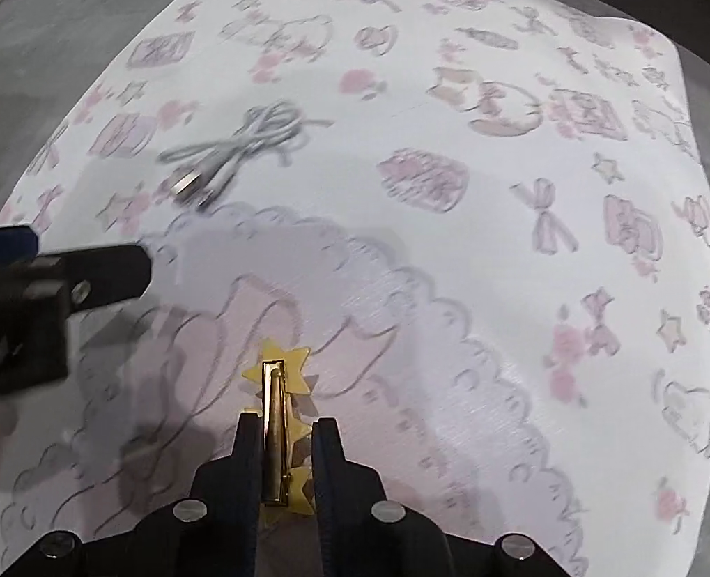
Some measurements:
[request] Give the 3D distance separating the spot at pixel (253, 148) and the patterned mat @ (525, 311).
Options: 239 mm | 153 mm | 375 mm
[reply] 153 mm
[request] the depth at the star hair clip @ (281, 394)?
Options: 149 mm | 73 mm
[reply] 149 mm
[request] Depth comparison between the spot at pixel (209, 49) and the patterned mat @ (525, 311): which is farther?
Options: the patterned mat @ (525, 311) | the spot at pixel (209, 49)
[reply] the spot at pixel (209, 49)
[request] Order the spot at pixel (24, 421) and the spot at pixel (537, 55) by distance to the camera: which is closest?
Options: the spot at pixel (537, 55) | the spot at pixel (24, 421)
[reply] the spot at pixel (24, 421)
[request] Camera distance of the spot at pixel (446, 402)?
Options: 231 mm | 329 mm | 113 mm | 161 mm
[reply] 161 mm
